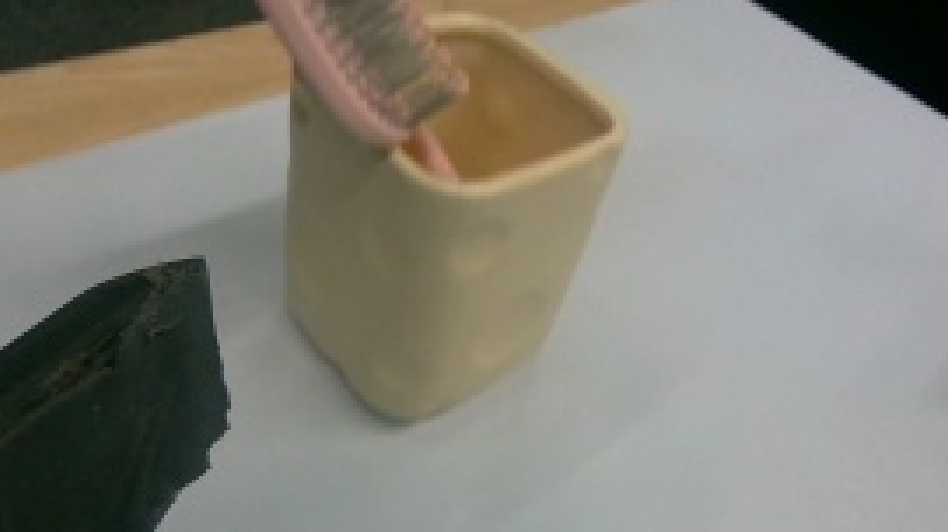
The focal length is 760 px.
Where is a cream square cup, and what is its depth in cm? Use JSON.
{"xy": [432, 257], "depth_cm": 20.5}
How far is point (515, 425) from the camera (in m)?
0.277
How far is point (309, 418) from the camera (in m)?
0.259
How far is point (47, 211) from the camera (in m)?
0.294
